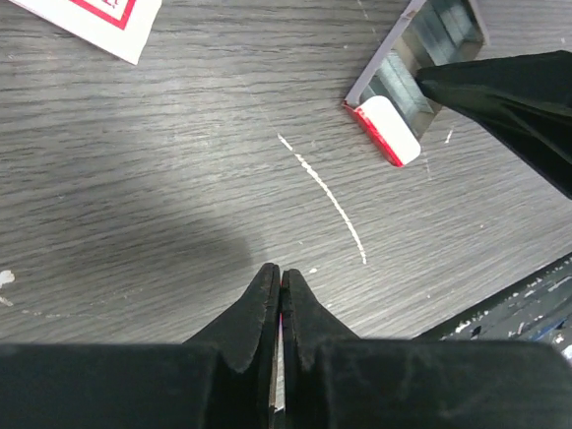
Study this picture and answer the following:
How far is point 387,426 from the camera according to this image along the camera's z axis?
3.0 cm

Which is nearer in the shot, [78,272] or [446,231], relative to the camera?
[78,272]

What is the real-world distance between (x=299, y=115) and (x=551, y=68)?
77 millimetres

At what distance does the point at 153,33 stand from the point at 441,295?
0.206 meters

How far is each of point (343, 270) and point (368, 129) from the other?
0.205 ft

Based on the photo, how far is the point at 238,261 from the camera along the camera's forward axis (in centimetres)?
15.6

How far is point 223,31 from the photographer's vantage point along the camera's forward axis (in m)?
0.128

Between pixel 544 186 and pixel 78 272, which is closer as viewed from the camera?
pixel 78 272

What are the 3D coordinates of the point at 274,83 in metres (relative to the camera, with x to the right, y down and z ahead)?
(-0.004, -0.044, 0.143)

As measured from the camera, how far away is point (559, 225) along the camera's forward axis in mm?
315

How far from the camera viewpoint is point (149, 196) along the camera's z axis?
12.9 cm

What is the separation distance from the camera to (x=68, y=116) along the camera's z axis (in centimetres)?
11.1

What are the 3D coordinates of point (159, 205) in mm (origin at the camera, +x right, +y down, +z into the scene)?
(-39, -3, 132)

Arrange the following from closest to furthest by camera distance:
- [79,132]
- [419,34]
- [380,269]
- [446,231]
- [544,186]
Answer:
[79,132] → [419,34] → [380,269] → [446,231] → [544,186]

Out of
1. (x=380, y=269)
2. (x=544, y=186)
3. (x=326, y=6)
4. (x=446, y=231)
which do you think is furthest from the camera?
(x=544, y=186)

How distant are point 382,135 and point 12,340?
0.457ft

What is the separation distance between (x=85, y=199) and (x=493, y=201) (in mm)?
220

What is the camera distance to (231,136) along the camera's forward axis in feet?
0.458

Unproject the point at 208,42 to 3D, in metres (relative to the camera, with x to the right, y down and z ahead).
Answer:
(-0.023, -0.051, 0.126)

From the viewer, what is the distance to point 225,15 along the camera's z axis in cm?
12.7

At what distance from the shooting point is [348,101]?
16.1cm

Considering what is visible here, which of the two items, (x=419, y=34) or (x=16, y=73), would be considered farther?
(x=419, y=34)
